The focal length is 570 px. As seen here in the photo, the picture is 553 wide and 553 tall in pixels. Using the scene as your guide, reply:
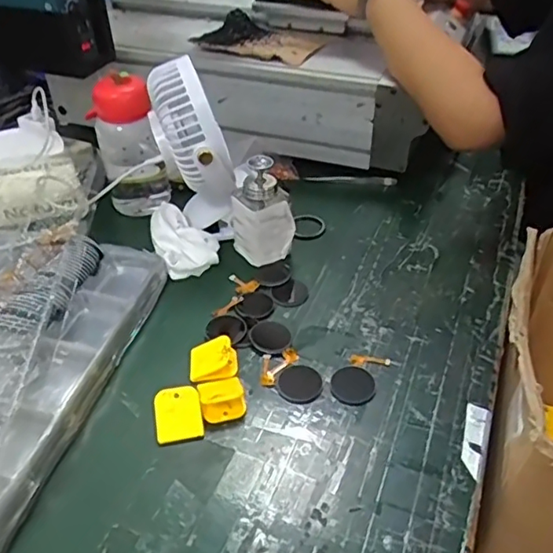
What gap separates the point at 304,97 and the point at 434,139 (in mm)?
180

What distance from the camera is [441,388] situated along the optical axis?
0.509m

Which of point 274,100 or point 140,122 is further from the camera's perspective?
point 274,100

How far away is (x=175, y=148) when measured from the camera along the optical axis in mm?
604

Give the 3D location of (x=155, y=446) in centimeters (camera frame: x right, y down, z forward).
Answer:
(-9.9, 13.9, 46.4)

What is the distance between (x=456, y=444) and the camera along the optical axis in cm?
46.7

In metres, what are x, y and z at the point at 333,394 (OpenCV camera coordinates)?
(0.051, 0.106, 0.505)

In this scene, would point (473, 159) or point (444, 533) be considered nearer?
point (444, 533)

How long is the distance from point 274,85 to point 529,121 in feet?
1.078

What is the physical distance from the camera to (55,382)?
504 millimetres

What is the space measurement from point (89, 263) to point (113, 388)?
0.484ft

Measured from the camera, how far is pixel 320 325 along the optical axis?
57.5 centimetres

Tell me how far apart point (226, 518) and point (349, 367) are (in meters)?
0.179

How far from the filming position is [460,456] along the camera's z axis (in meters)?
0.460

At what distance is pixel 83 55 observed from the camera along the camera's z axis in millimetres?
723

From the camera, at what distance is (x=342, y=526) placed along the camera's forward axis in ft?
1.358

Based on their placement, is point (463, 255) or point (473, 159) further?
point (473, 159)

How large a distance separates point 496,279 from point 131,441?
1.342 feet

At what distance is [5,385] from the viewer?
0.466 m

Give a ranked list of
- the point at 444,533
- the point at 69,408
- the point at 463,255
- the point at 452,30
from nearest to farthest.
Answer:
1. the point at 444,533
2. the point at 69,408
3. the point at 463,255
4. the point at 452,30

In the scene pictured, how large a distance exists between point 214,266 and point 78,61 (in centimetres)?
33.4

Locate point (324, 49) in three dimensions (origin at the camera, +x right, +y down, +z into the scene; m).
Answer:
(0.071, -0.334, 0.831)

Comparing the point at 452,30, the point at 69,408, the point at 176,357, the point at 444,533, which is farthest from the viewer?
the point at 452,30
